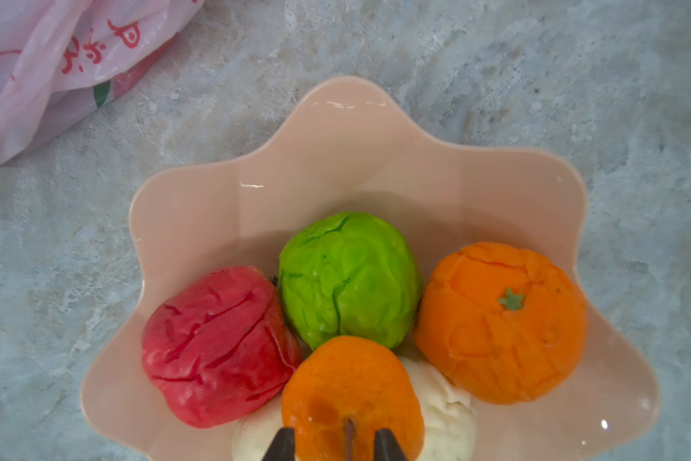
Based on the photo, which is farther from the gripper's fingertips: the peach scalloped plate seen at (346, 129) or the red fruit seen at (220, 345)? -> the peach scalloped plate
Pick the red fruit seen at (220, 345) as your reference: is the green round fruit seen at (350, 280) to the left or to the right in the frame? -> right
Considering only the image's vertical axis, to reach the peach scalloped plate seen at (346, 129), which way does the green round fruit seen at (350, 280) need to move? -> up
